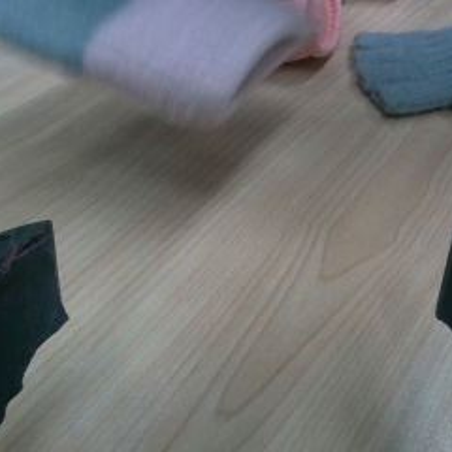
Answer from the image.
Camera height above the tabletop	12.2 cm.
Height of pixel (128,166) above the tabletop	0.0 cm.
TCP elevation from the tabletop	3.6 cm.
